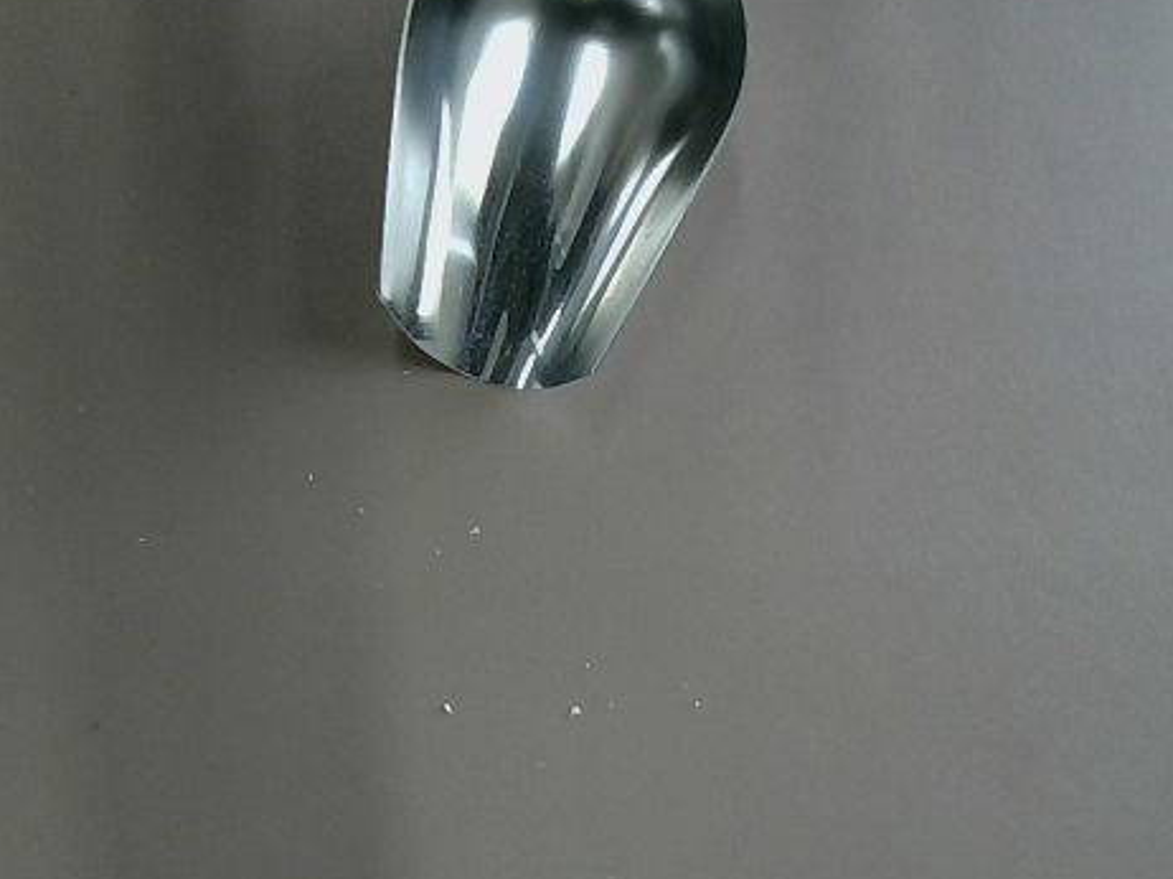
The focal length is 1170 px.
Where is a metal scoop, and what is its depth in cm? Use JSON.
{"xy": [572, 57], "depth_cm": 34.3}
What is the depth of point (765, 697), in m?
0.37
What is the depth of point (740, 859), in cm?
36.7
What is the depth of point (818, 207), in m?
0.37
